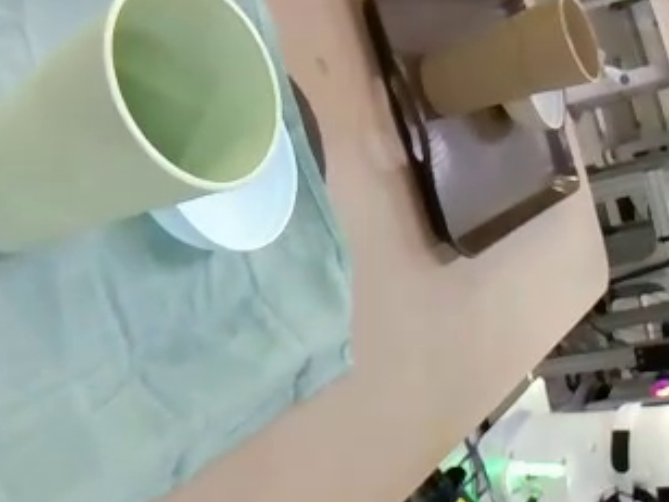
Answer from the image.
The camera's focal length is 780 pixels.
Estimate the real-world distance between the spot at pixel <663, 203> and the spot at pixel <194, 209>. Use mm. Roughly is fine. 2318
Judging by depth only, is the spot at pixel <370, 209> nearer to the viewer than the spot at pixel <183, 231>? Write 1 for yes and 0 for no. 0
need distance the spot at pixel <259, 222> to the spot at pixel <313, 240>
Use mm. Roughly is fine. 102
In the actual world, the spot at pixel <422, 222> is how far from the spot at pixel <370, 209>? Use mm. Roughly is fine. 85
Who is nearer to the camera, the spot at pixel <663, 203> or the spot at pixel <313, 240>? spot at pixel <313, 240>
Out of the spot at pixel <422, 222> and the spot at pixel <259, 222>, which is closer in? spot at pixel <259, 222>
